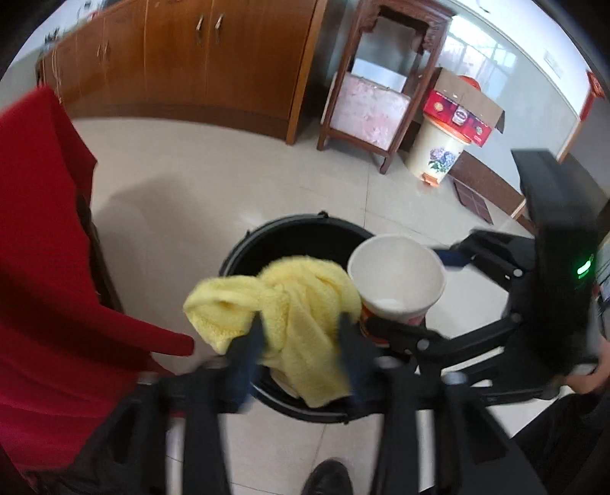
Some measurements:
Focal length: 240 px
The difference in camera distance, the spot at pixel <305, 172> minus the spot at pixel <294, 228>, is 46.9 cm.
Seen from the camera, the spot at pixel <455, 117> lies at a depth of 64.6 cm.
The range from the camera to the spot at pixel <148, 322> is 40.0 cm.
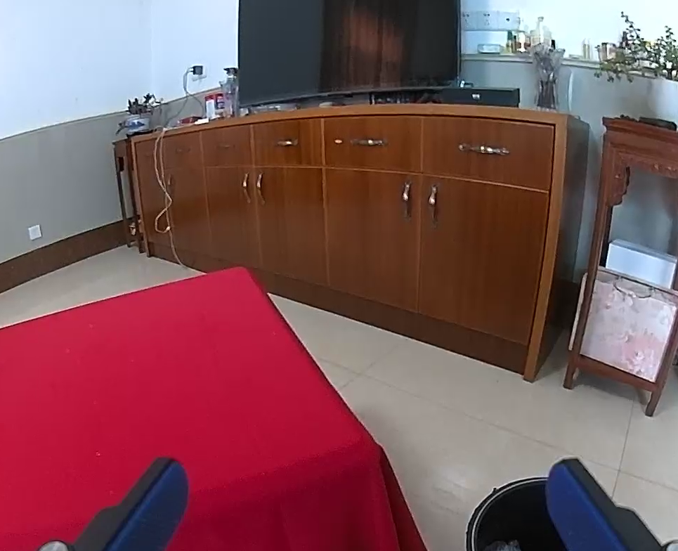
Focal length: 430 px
The difference in camera distance, the spot at pixel <582, 265> minus the spot at pixel <447, 403>, is 27.1 cm.
Seen from the camera, the spot at pixel <402, 63> lies at a depth of 143.3 cm.
The range from the camera to the spot at pixel <55, 158> is 231.4 cm.
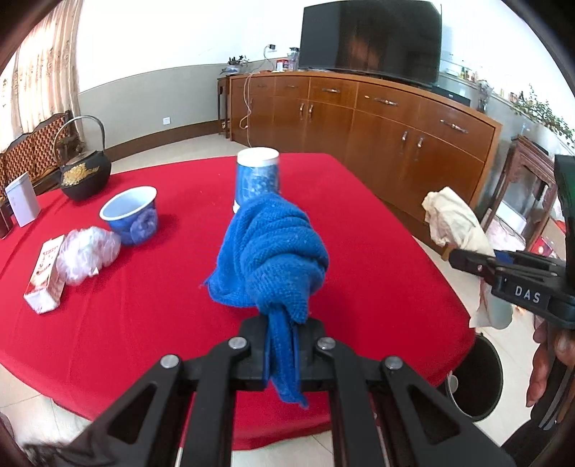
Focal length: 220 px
The difference in camera distance, the spot at pixel <427, 191> minus the spot at pixel <257, 182>, is 63.3 cm.
Seen from the camera, the spot at pixel <193, 134> lies at a depth of 231.3 cm.
The range from the camera to the spot at pixel <249, 248> is 10.7 cm.
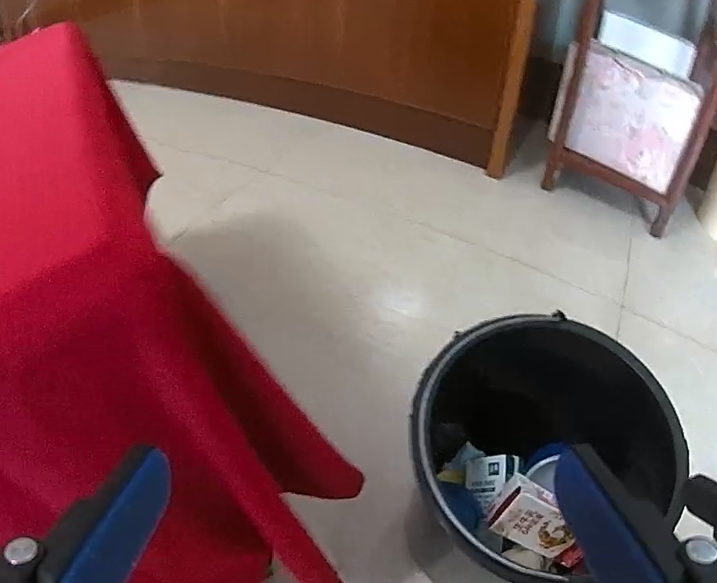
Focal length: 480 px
The difference in camera distance, the spot at pixel <587, 206> minus the spot at pixel <531, 300>, is 21.3 cm.
Seen from the camera, the spot at pixel <333, 398> lies at a depth of 62.2 cm.
The range from the camera to the spot at pixel <21, 179> is 17.1 cm.
